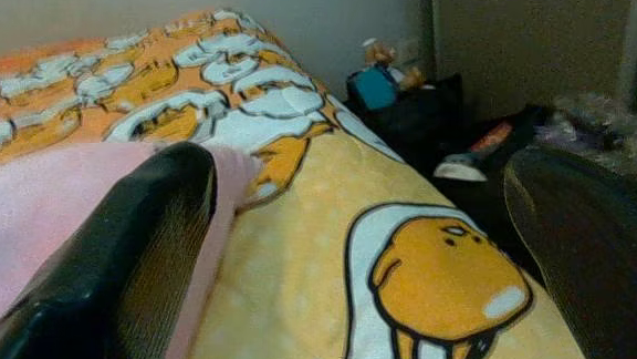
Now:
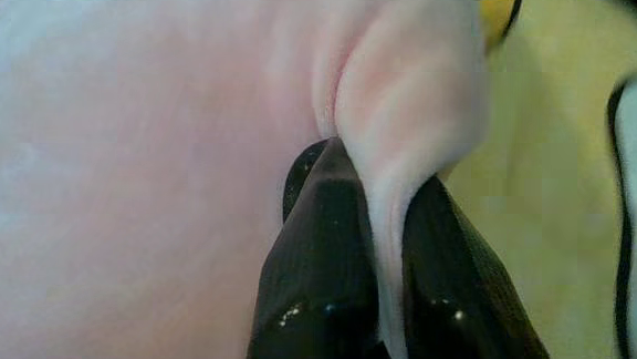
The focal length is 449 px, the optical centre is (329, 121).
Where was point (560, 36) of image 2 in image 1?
[335, 177]
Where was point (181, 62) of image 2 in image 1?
out of view
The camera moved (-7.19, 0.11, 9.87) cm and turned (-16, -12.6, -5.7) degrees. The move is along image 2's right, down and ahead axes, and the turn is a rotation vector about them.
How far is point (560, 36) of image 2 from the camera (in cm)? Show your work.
Match in image 1: (335, 177)
Lens distortion: small
With the camera's turn undone = (335, 177) rotated by (16, 12.6, 5.7) degrees = (437, 56)
Parallax in x = 437 − 560 = -123 px
Pixels from centre = 437 − 329 = 108 px
Depth = (focal length × move right − pixels from centre × move ahead) / parallax = (449 × (-7.19) − 108 × 9.87) / (-123) = (-3228.31 − 1065.96) / (-123) = -4294.27 / (-123) = 34.9 cm
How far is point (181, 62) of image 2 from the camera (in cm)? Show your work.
Match in image 1: out of view, so can't triangulate
Estimated depth ≈ 12.1 cm
